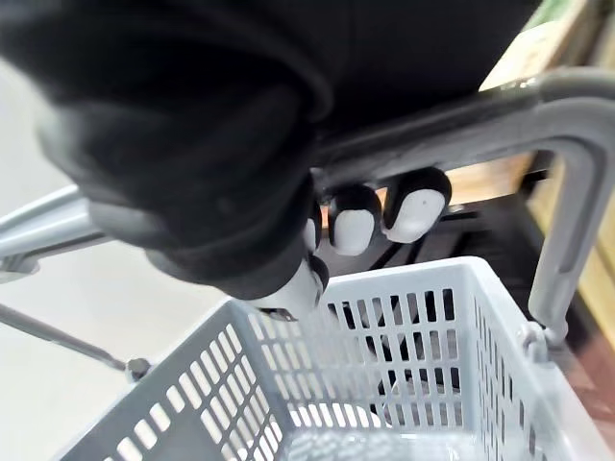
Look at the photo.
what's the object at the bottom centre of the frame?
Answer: It's a light grey plastic basket with slotted sides.
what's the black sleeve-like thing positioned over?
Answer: It's above the light grey plastic basket.
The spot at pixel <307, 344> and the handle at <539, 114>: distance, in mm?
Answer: 304
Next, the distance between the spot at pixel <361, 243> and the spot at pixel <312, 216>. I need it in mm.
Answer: 38
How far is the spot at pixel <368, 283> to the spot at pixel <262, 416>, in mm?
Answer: 216
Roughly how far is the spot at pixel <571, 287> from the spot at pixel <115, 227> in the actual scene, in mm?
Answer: 141
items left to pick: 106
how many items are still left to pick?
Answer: There are 106 items left to pick.
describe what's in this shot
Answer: A black-covered arm or gripper with white-tipped fingers is over a light grey slotted plastic basket, with grey tubular bars around it and a blurry background.
